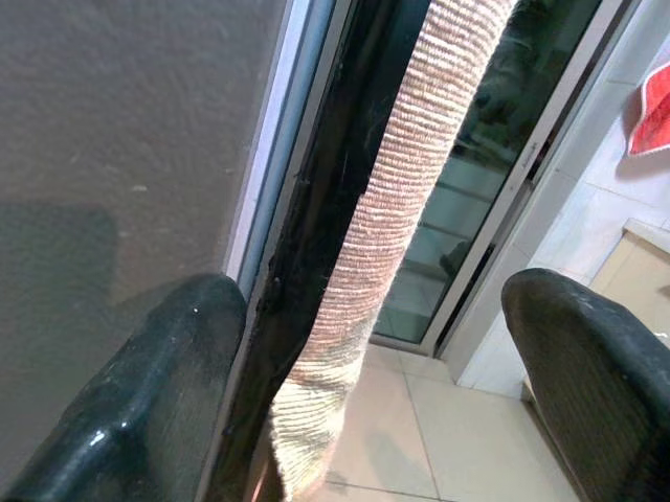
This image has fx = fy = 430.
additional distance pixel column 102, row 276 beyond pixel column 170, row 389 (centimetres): 4.3
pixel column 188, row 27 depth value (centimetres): 8.1
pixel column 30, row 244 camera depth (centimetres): 9.8
